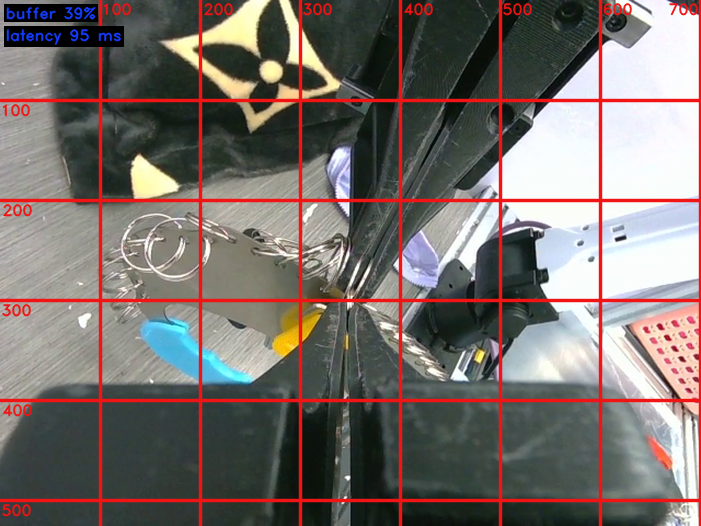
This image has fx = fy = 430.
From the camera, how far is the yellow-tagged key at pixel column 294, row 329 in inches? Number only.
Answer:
6.8
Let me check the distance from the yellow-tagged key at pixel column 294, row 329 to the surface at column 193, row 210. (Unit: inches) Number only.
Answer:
9.8
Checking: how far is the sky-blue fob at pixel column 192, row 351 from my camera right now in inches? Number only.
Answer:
8.1
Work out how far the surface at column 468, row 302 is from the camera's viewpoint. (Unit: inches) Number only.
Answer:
17.4
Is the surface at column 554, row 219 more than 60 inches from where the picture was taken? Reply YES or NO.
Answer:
NO
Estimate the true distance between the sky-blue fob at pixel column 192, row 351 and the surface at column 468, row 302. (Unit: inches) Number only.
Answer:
12.1
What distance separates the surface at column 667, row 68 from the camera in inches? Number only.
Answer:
20.2
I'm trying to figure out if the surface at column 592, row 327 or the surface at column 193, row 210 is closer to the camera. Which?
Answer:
surface at column 193, row 210
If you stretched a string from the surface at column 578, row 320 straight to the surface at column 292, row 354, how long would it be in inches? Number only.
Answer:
27.9
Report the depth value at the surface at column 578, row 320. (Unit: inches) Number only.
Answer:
27.2
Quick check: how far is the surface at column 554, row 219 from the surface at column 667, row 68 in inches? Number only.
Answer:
9.8
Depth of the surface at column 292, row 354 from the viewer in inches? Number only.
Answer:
3.9
